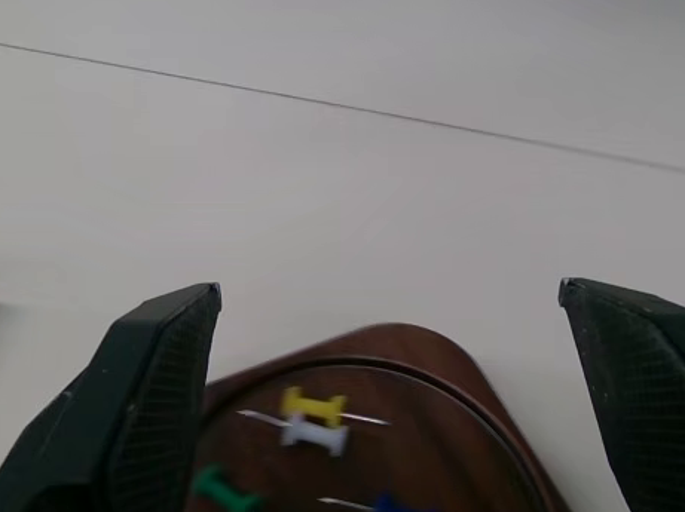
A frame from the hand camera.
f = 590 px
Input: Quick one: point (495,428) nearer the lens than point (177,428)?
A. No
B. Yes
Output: A. No
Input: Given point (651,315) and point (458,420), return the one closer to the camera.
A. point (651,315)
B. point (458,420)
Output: A. point (651,315)
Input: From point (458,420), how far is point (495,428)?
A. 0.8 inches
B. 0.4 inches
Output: B. 0.4 inches
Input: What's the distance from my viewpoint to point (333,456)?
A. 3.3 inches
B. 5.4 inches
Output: B. 5.4 inches
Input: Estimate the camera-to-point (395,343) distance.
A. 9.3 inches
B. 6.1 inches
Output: B. 6.1 inches
